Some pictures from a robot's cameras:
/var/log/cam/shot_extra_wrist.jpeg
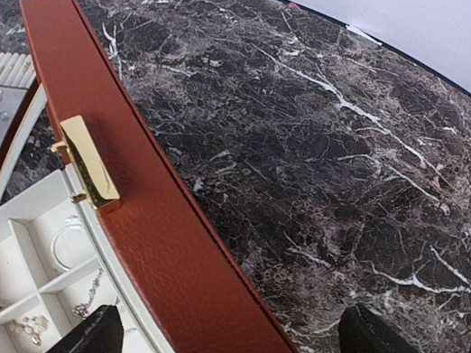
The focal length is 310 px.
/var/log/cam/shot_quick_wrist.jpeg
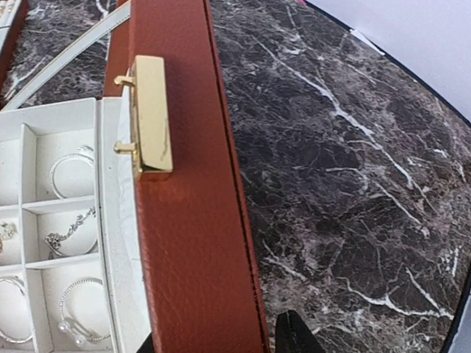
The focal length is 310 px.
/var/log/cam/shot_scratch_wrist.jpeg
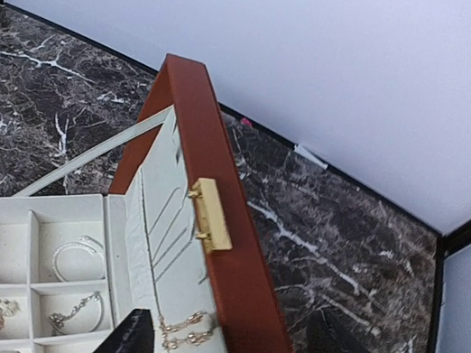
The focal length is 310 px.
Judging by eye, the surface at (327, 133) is 480 millimeters from the camera.
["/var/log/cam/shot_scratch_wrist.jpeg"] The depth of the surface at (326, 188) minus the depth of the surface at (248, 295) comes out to 344 millimeters.
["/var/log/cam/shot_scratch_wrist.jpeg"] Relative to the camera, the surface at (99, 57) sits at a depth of 489 millimeters.
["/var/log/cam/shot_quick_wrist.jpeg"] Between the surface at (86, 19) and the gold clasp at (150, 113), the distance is 367 millimeters.
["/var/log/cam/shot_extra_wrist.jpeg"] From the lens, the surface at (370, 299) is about 288 millimeters away.
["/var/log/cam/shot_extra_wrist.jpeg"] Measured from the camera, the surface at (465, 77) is 405 millimeters away.
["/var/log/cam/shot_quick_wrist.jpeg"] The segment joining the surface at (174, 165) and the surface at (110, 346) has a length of 246 millimeters.
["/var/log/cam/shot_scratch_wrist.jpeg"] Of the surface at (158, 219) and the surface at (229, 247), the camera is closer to the surface at (229, 247).
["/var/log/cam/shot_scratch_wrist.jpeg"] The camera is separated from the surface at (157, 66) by 526 millimeters.
